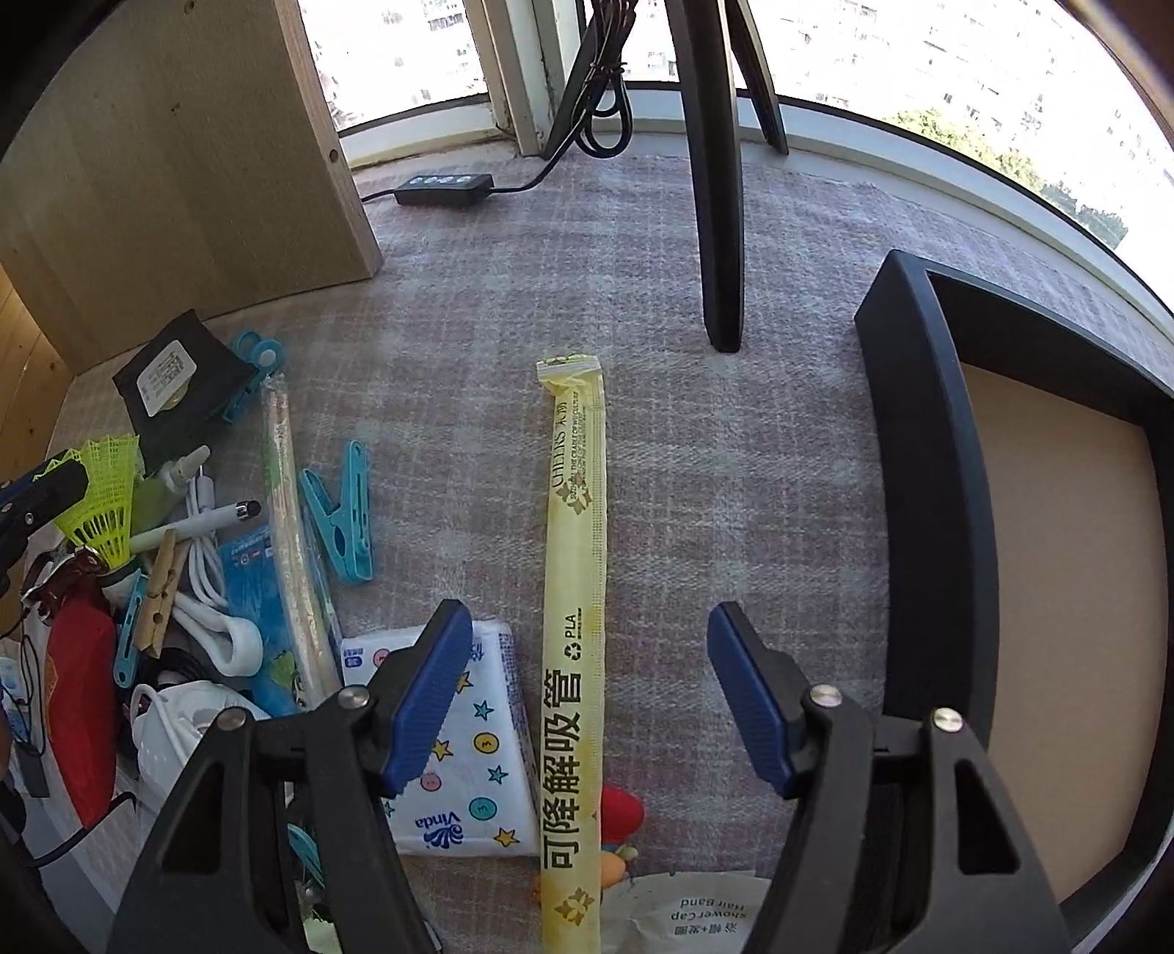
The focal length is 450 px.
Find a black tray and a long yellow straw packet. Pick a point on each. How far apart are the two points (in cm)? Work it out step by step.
Black tray: at (925, 470), depth ~ 11.7 cm
Long yellow straw packet: at (577, 588), depth ~ 13.0 cm
Gap in the image plane ~ 11.8 cm
Depth gap = 13.0 - 11.7 = 1.3 cm
Distance = sqrt(gap in the image plane**2 + depth gap**2) = sqrt(11.8**2 + 1.3**2) = 11.9 cm
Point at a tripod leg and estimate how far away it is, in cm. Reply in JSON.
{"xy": [716, 184], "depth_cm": 12.6}
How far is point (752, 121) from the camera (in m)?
0.21
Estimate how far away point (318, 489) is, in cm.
15.9
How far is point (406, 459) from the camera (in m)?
0.17
